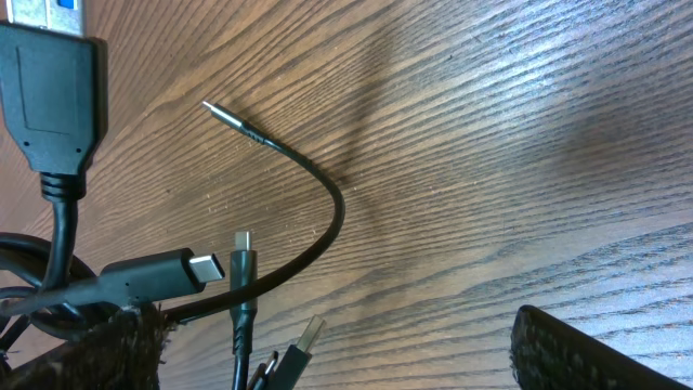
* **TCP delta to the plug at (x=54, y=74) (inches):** 4 left, 2 up and 2 forward
